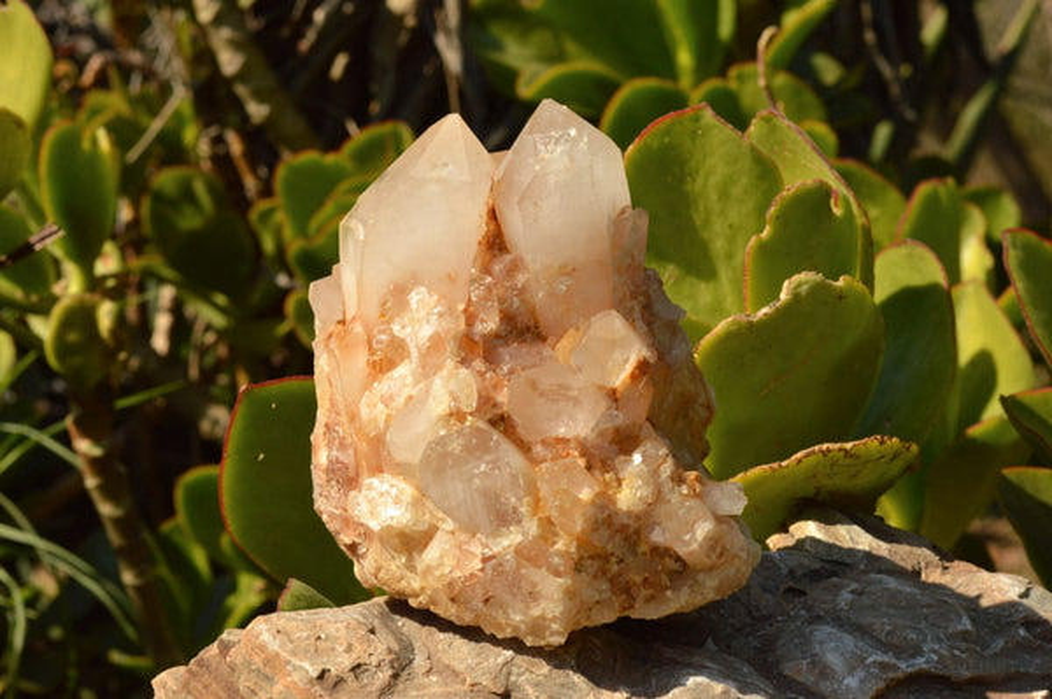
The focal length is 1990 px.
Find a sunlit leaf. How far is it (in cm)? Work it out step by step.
Pixel: (700, 209)
Endpoints: (691, 109), (710, 328)
Apparent size = √((710 − 691)² + (328 − 109)²) = 220 px
True size ≈ 5.2 cm
Distance = focal length × true size / apparent size = 1990 × 5.2 / 220 = 47.0 cm
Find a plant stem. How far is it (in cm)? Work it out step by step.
Pixel: (120, 519)
Endpoints: (81, 396), (169, 666)
Apparent size = √((169 − 81)² + (666 − 396)²) = 284 px
True size ≈ 8.2 cm
Distance = focal length × true size / apparent size = 1990 × 8.2 / 284 = 57.5 cm
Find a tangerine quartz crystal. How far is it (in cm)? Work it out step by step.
Pixel: (516, 396)
Endpoints: (437, 123), (584, 622)
Apparent size = √((584 − 437)² + (622 − 123)²) = 520 px
True size ≈ 9.8 cm
Distance = focal length × true size / apparent size = 1990 × 9.8 / 520 = 37.5 cm
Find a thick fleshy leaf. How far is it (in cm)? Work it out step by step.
Pixel: (912, 363)
Endpoints: (902, 528), (916, 244)
Apparent size = √((916 − 902)² + (528 − 244)²) = 284 px
True size ≈ 6.8 cm
Distance = focal length × true size / apparent size = 1990 × 6.8 / 284 = 47.6 cm
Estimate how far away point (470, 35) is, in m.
0.680
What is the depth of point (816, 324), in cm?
42.6
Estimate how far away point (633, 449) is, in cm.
37.4
